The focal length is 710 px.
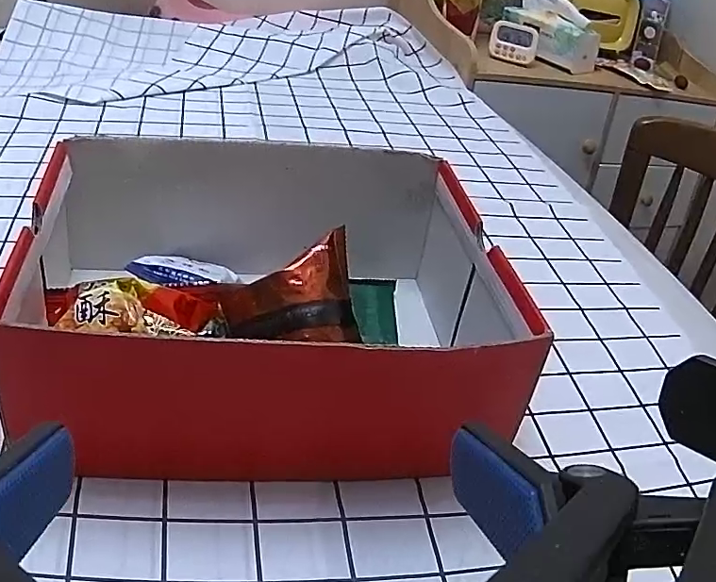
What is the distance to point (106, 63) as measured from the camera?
0.887 metres

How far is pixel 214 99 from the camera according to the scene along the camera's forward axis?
0.834 meters

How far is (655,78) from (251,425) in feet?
3.708

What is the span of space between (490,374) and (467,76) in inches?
29.80

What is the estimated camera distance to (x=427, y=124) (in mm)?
860

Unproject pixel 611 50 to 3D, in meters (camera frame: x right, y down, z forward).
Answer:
(0.496, -0.448, 1.236)

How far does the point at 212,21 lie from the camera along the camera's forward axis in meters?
1.102

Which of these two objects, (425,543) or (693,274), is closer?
(425,543)

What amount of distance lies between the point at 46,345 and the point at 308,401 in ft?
0.408

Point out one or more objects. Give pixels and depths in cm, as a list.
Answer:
- open red cardboard box (262, 400): 32.9 cm
- black-gridded white tablecloth (272, 541): 34.4 cm

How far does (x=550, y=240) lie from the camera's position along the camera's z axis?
661mm

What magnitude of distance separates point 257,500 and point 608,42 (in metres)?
1.172

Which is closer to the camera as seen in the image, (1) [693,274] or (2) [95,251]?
(2) [95,251]

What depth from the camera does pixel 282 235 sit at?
518mm

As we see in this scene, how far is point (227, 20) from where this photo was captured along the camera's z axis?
1.126 meters

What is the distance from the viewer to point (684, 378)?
0.447ft

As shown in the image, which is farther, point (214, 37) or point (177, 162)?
point (214, 37)

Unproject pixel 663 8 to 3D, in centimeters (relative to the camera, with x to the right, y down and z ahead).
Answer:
(62.1, -54.2, 122.7)
